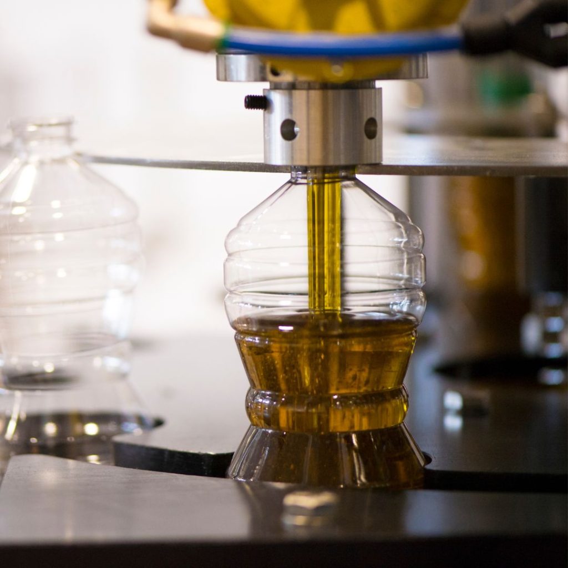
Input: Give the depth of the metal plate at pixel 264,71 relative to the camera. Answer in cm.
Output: Around 66.1 centimeters
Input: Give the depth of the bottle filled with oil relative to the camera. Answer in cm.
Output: Around 65.8 centimeters
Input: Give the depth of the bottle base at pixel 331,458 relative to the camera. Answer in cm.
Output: Around 65.1 centimeters
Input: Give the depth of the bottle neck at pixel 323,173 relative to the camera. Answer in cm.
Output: Around 67.4 centimeters
